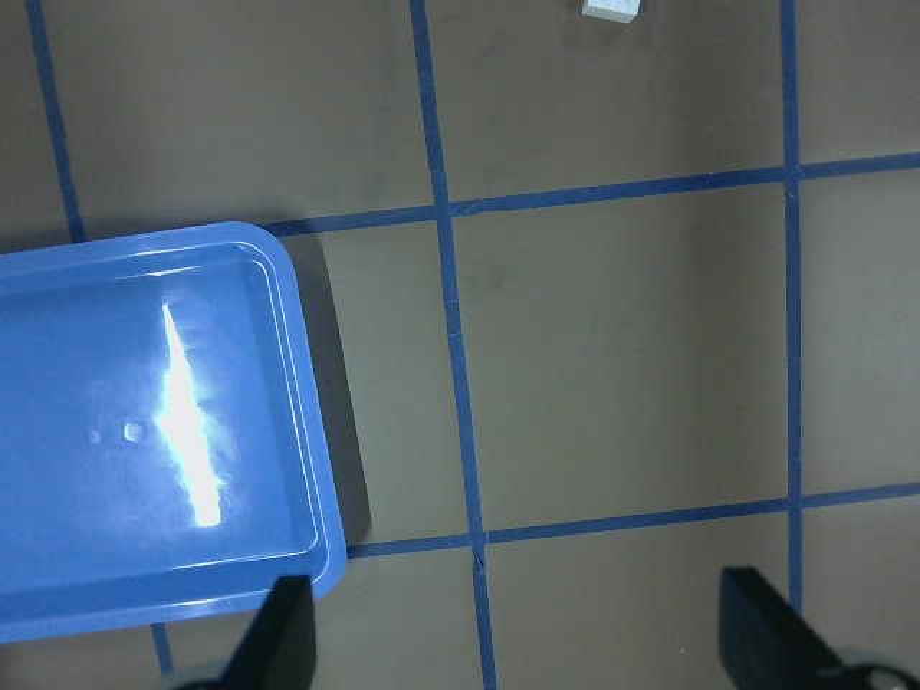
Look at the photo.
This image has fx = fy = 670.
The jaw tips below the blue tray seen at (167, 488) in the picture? Yes.
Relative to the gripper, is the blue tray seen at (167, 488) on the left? Yes
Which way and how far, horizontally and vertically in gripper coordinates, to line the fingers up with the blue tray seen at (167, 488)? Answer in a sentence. It's 22.5 centimetres left and 8.0 centimetres down in the gripper's frame.
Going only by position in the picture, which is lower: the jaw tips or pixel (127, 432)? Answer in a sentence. The jaw tips are lower in the picture.
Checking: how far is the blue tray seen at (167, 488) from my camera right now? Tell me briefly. 48.1 centimetres or so.
